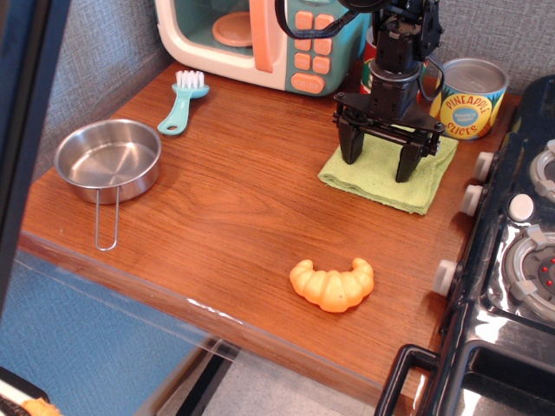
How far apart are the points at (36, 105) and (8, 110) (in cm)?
0.9
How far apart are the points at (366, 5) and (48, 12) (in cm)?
22.3
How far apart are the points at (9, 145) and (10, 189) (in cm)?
1.4
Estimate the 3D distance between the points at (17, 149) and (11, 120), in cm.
0.9
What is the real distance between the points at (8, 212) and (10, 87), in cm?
3.9
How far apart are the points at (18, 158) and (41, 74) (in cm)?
2.6
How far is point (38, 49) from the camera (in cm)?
15.0
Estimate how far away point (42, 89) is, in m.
0.16
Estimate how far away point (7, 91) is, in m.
0.15
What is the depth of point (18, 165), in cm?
15.8
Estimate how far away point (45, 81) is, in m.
0.16
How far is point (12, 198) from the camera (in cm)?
16.1
